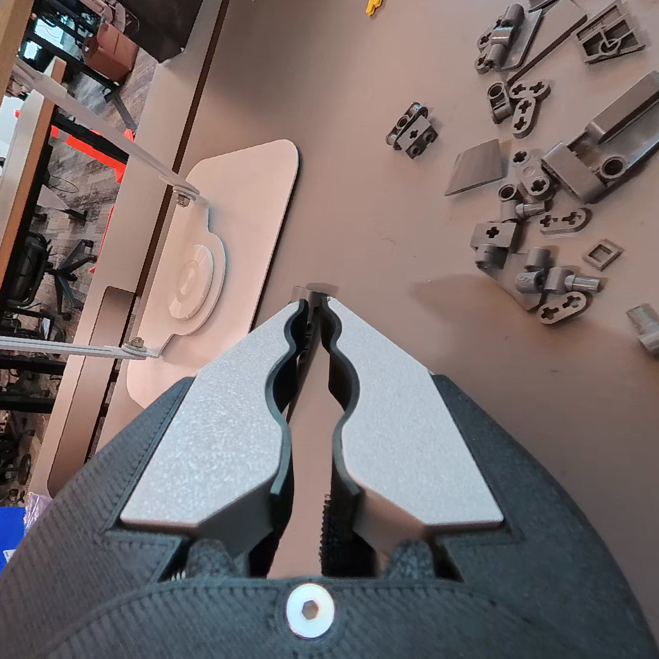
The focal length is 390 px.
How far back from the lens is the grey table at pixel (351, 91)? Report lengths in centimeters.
24.6 centimetres
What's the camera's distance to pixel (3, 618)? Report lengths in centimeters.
4.9 centimetres
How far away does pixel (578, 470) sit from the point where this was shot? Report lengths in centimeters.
12.8 centimetres
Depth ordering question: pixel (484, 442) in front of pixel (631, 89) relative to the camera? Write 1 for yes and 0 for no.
1
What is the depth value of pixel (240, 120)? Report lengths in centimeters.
33.3 centimetres
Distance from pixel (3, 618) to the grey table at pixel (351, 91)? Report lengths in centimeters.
27.7 centimetres
